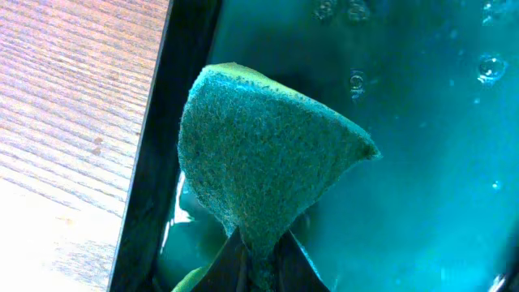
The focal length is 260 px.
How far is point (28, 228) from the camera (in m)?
0.153
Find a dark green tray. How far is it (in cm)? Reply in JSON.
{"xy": [419, 160], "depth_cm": 13.1}
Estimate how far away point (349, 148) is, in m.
0.082
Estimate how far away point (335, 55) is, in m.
0.124
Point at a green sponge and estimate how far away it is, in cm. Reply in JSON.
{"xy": [259, 154], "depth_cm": 8.0}
